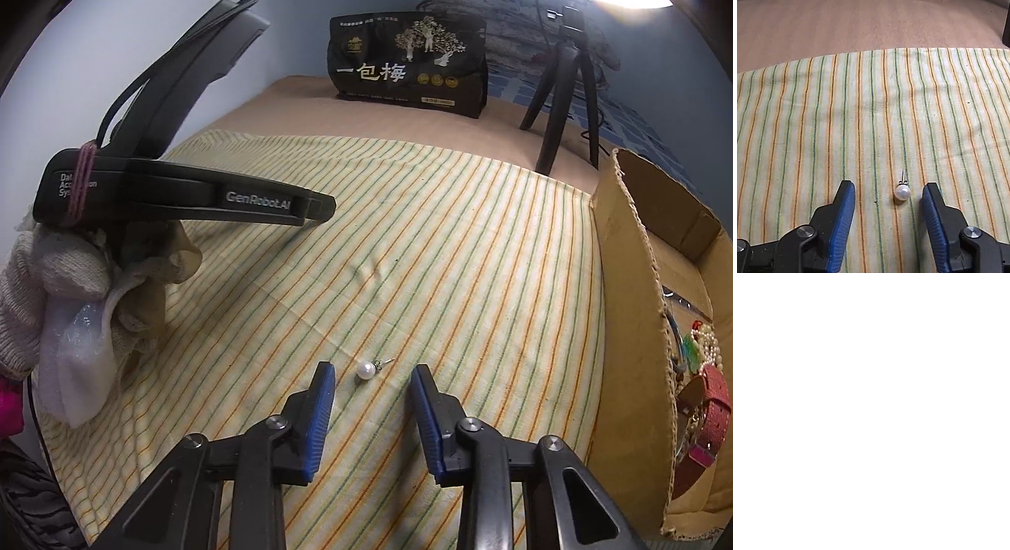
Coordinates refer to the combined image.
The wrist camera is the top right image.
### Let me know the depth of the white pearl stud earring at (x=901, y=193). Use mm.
123 millimetres

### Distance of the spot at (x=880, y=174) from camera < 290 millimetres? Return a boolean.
true

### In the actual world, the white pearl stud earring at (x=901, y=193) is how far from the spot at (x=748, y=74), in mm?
147 millimetres

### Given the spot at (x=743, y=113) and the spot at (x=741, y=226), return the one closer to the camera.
the spot at (x=741, y=226)

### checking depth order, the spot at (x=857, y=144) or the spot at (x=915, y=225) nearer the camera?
the spot at (x=915, y=225)

